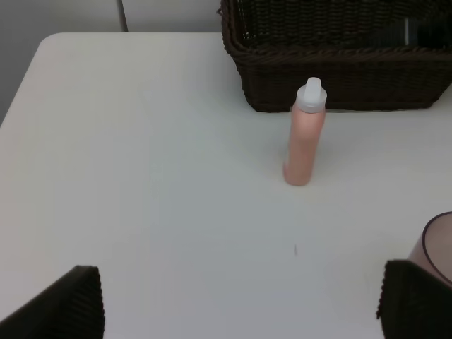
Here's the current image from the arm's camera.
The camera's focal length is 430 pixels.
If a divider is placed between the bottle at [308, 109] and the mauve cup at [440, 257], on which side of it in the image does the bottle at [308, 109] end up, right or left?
left
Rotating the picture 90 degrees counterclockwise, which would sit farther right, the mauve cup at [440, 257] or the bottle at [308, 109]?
the mauve cup
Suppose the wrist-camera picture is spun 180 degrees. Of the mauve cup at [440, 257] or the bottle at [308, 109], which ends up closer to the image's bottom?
the bottle
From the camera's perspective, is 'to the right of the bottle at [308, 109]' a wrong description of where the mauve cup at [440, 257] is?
no
